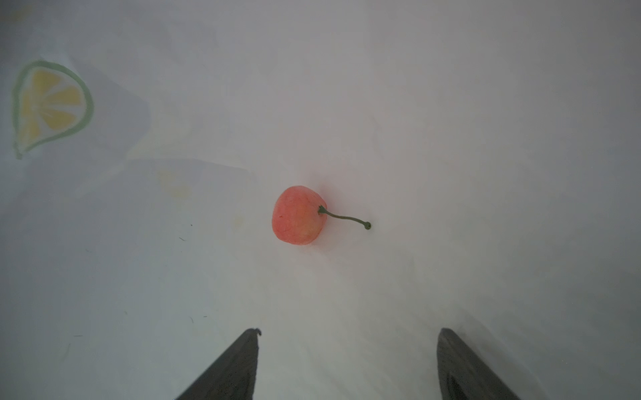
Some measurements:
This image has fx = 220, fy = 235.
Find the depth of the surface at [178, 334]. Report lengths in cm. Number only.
18.3

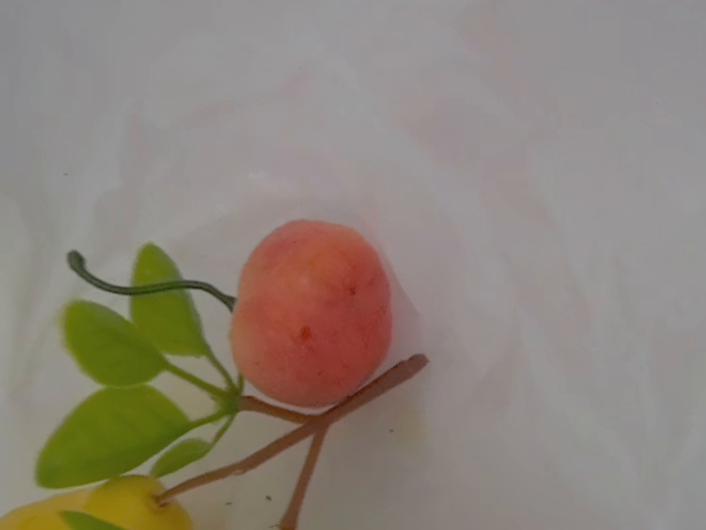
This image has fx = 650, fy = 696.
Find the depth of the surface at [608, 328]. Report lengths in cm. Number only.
14.1

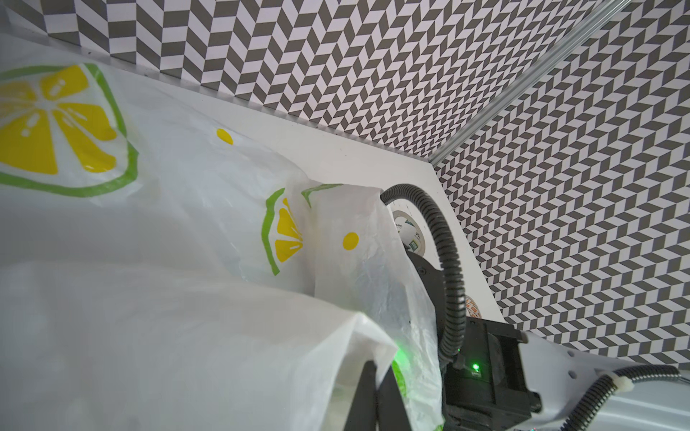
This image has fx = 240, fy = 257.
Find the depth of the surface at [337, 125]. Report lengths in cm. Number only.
60.0

